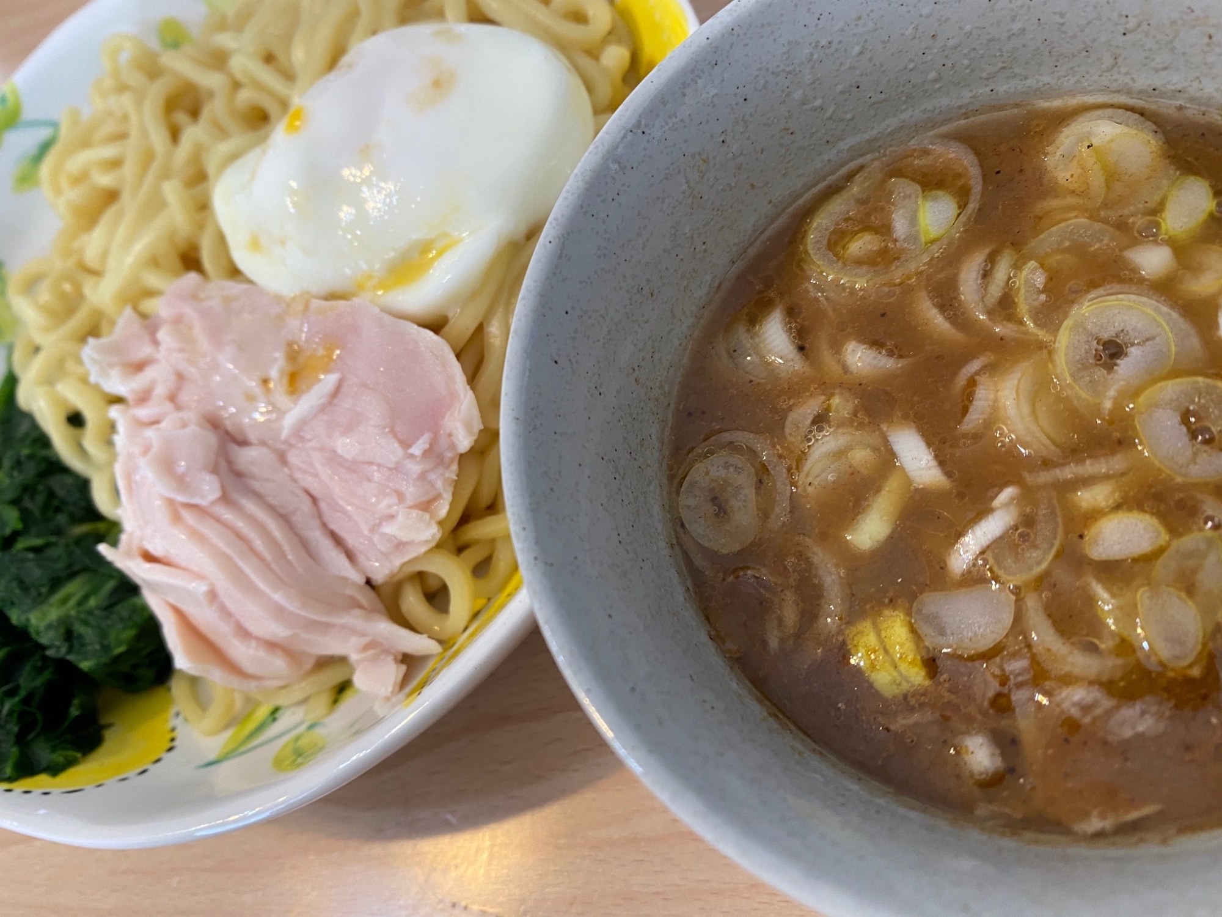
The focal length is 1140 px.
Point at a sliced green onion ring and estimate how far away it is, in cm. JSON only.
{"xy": [891, 216], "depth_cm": 14.0}
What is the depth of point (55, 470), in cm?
21.3
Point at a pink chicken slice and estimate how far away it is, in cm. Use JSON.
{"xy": [278, 473], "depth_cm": 18.6}
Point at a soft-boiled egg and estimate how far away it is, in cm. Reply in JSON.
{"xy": [407, 167], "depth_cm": 17.8}
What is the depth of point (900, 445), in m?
0.132
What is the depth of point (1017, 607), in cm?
12.6
